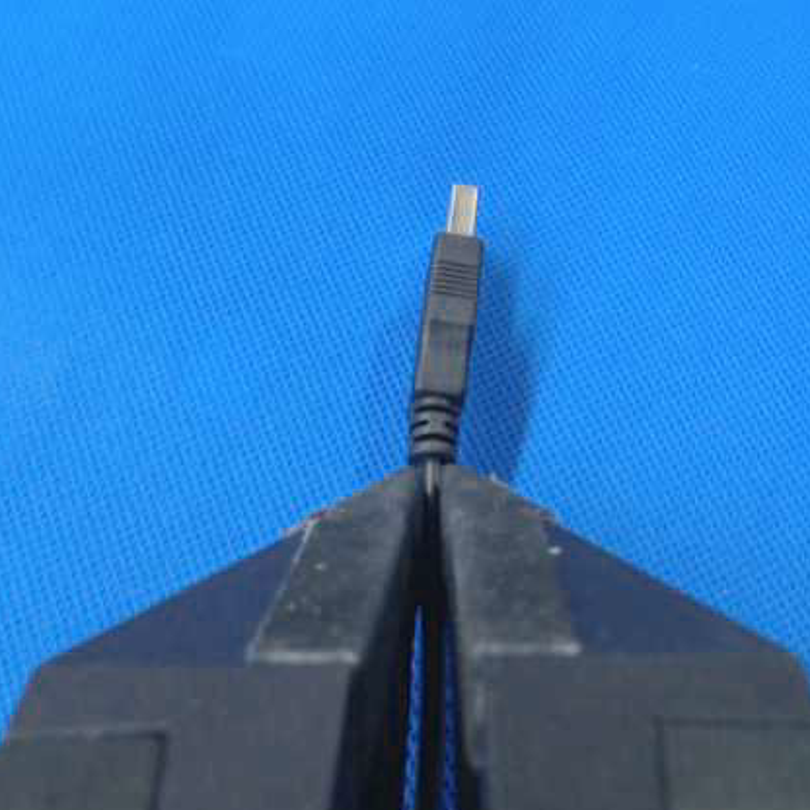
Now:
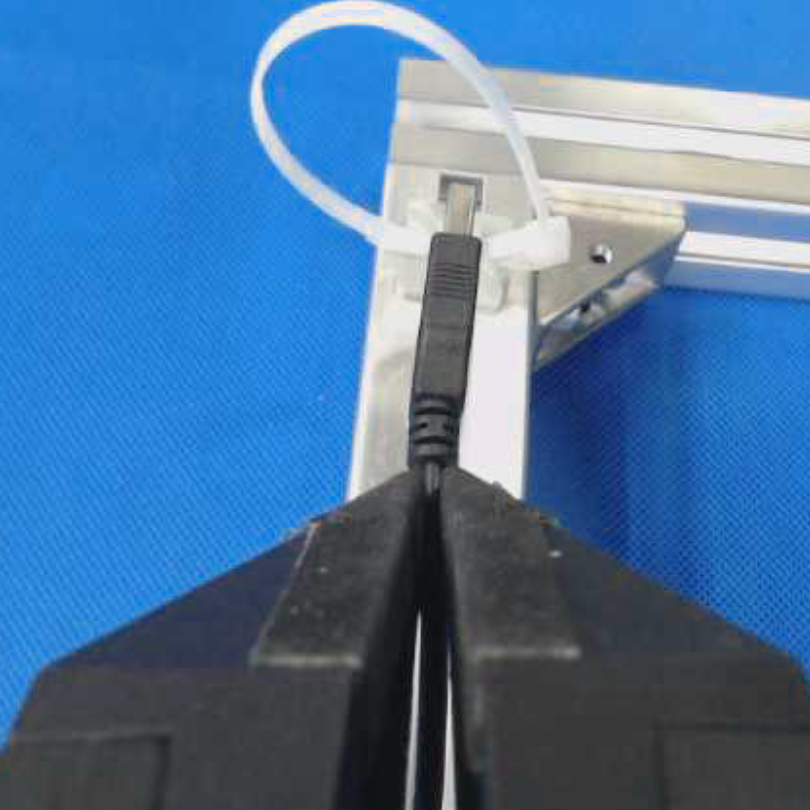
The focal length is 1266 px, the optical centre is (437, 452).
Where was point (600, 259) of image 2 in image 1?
out of view
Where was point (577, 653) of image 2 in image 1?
on the gripper
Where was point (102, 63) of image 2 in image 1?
out of view
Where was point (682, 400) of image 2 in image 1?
out of view
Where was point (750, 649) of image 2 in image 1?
on the gripper
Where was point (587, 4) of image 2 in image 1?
out of view
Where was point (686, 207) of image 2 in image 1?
out of view
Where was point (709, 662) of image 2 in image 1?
on the gripper
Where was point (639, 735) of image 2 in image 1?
on the gripper
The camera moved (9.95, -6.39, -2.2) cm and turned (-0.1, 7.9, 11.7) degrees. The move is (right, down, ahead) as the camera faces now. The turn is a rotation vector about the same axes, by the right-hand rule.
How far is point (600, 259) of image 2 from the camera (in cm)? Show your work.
Match in image 1: out of view, so can't triangulate
Depth by eye ≈ 22.4 cm
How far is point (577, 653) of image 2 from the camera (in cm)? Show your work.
Match in image 1: it moves with the camera, so can't triangulate
Depth by eye ≈ 9.6 cm
